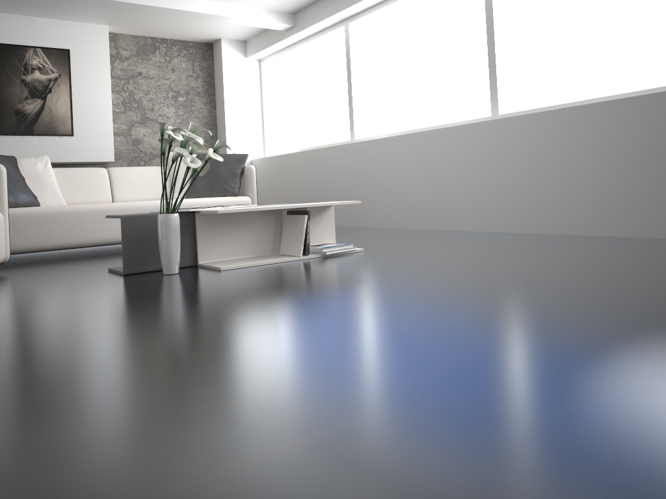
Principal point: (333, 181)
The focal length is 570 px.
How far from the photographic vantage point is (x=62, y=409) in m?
1.09

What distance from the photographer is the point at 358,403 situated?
104 centimetres

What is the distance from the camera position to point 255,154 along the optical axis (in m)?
7.88

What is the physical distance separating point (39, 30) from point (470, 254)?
5.61 meters

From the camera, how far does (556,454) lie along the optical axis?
0.80 meters

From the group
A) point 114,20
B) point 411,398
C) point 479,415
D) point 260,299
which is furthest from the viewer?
point 114,20

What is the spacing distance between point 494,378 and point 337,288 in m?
1.18

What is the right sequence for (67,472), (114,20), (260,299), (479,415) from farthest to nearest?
(114,20) → (260,299) → (479,415) → (67,472)

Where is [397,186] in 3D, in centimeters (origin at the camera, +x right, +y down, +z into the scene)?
(61, 6, 536)

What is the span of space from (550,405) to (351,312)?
0.89 meters

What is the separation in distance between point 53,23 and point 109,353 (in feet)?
19.9

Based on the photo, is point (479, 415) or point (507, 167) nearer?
point (479, 415)

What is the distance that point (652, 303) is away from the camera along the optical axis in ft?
5.60

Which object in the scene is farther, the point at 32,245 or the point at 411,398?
the point at 32,245

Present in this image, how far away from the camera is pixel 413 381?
1.13 meters

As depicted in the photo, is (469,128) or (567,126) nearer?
(567,126)

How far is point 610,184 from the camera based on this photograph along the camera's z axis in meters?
3.67

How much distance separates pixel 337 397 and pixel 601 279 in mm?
1473

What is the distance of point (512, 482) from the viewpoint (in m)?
0.74

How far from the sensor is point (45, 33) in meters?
6.45

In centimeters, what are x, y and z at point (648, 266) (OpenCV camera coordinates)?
(133, 36, 241)

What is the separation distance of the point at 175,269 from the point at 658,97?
2943mm

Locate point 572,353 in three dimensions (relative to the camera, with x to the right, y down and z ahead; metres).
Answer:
(0.53, 0.38, 1.26)
